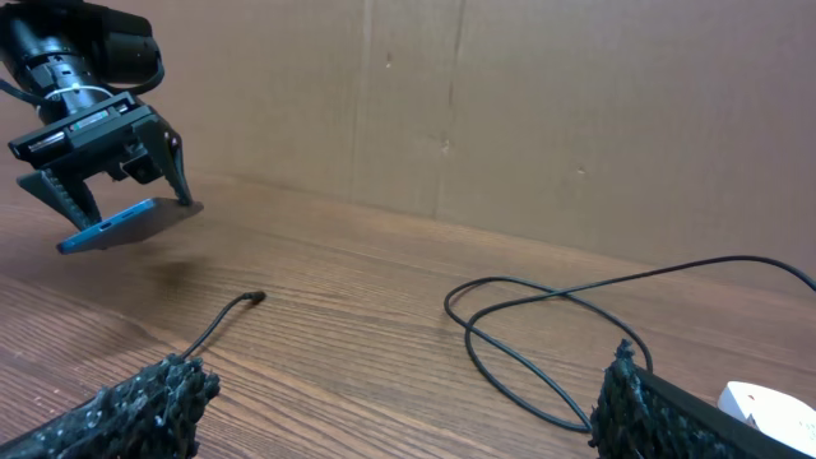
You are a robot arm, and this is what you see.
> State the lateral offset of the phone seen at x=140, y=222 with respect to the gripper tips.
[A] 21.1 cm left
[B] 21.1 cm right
A
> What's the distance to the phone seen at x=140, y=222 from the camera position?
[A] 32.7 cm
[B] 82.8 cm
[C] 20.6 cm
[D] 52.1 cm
A
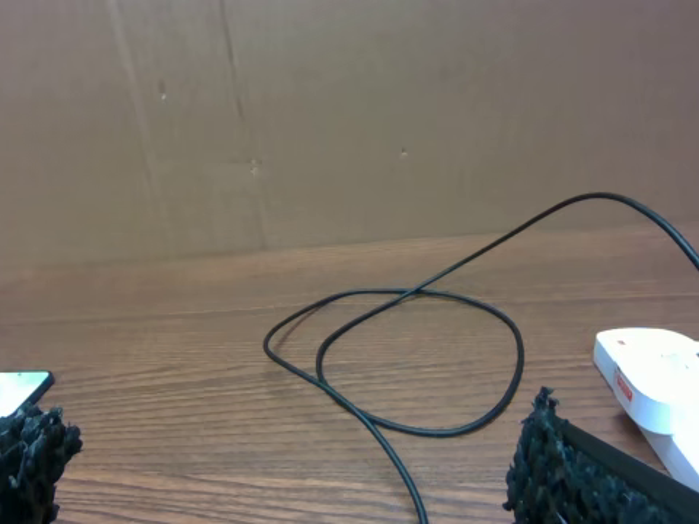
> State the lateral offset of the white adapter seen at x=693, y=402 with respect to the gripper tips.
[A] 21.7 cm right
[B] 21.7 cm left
A
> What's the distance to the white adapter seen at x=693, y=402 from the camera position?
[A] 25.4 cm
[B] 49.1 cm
A
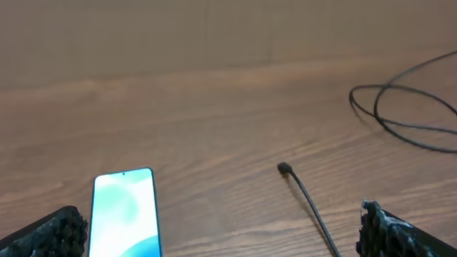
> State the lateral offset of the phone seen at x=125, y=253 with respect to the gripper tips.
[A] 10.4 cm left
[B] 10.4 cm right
A
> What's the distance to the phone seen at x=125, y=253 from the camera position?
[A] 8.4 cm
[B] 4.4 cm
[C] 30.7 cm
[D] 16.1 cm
C
